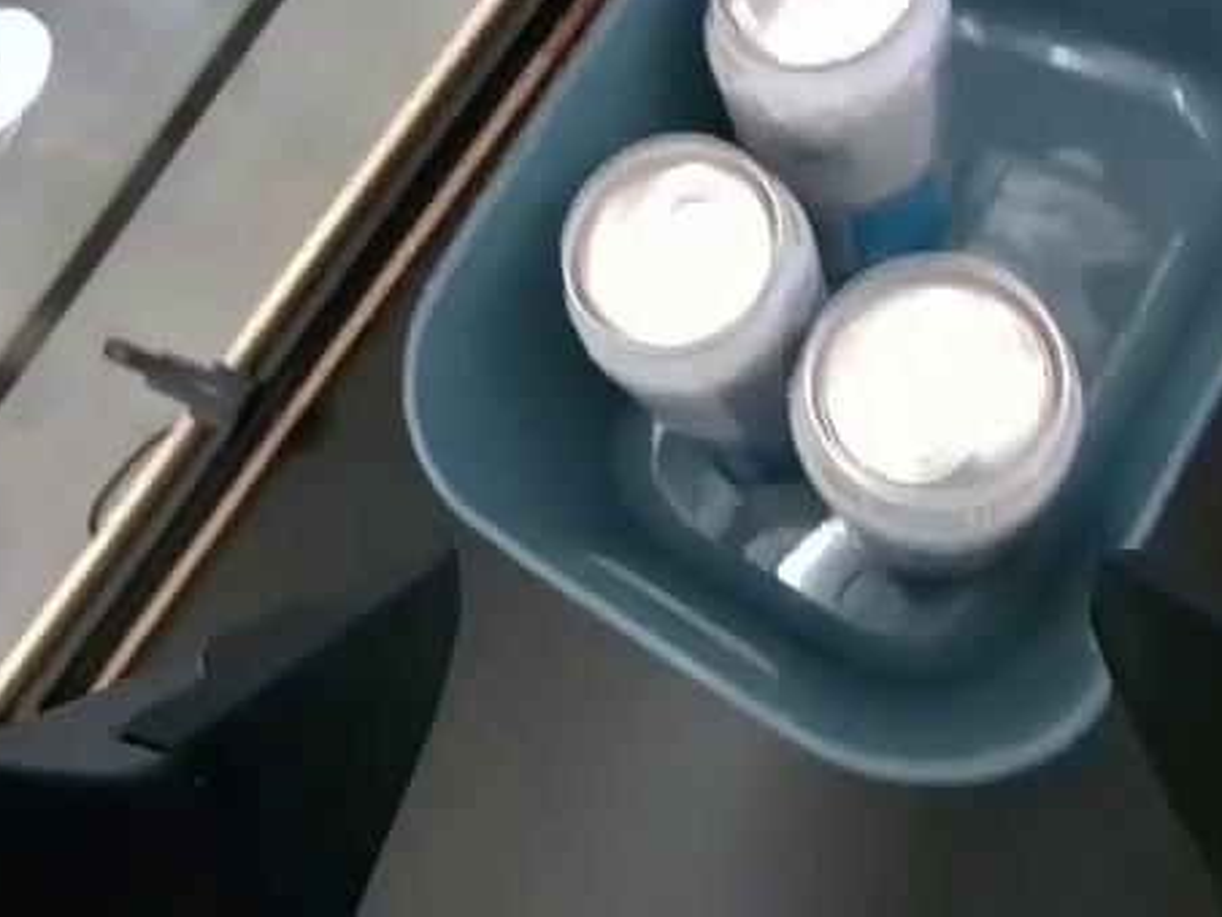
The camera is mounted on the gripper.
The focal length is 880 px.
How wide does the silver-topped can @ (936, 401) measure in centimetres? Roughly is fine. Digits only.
6
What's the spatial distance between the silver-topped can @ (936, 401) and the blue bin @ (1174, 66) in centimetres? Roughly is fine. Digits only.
21
